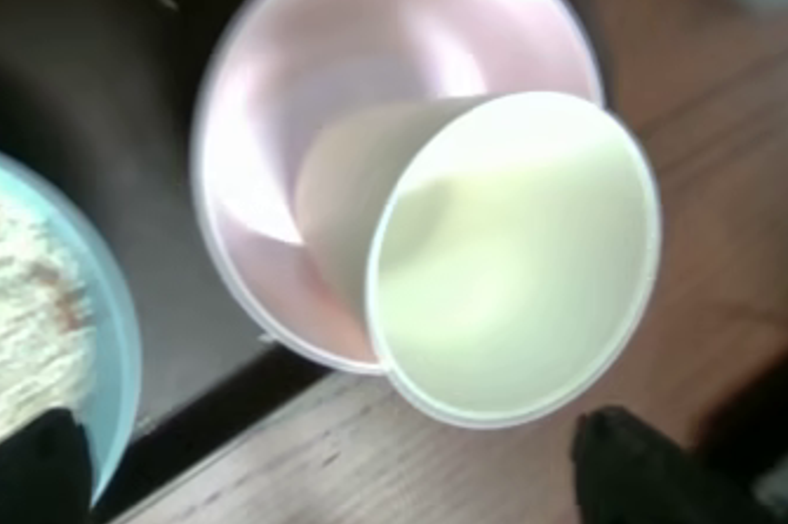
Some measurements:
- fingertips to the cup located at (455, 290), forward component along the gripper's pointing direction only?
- 115 mm
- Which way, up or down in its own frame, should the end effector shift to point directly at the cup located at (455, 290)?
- down
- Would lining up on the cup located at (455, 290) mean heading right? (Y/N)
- Y
